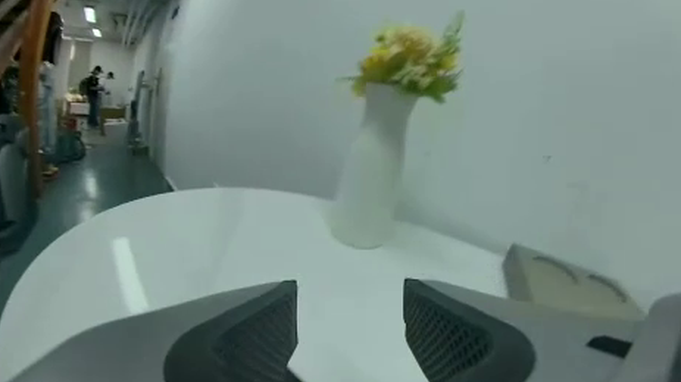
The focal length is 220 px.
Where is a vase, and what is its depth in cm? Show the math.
Position in the image: (369, 188)
Endpoints: (347, 161), (402, 171)
Size in pixels = √((402 − 347)² + (171 − 161)²) = 56 px
Actual size ≈ 8.0 cm
Depth = focal length × actual size ÷ size in pixels = 220 × 8.0 ÷ 56 = 31.4 cm
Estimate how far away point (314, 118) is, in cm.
66.7
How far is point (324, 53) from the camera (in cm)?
62.6
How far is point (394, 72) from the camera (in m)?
0.25
